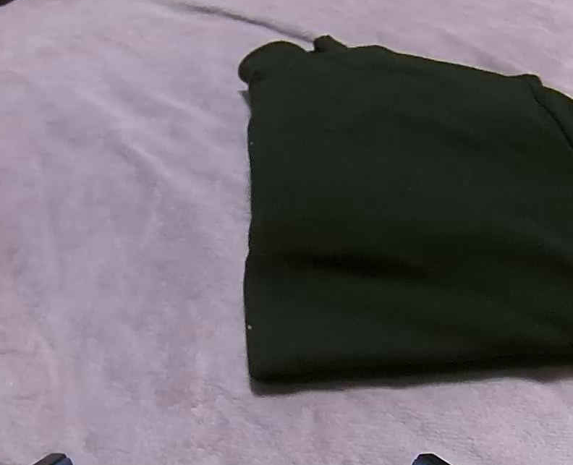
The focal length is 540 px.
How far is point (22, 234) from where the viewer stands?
1.015ft

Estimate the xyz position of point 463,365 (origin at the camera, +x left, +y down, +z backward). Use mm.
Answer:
(-88, 63, -252)

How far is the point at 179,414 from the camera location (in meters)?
0.24

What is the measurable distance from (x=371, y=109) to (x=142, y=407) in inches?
8.89

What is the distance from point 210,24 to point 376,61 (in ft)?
0.60

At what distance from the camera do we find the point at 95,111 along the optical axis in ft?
1.31

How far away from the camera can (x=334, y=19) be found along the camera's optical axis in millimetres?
478

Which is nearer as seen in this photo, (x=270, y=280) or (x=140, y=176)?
(x=270, y=280)

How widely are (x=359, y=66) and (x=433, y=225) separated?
15.9 cm

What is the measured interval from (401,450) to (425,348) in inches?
1.84

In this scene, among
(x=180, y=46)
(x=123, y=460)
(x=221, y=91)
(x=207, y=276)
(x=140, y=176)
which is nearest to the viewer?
(x=123, y=460)

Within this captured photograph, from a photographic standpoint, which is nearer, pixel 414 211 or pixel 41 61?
pixel 414 211

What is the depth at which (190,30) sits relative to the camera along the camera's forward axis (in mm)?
478

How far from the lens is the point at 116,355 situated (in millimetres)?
258

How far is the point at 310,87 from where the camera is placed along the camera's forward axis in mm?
362

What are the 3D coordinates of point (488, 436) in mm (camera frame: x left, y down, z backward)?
(-97, 91, -228)

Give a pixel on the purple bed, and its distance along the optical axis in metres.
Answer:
(21, 212), 0.323 metres

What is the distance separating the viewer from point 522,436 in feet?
0.75
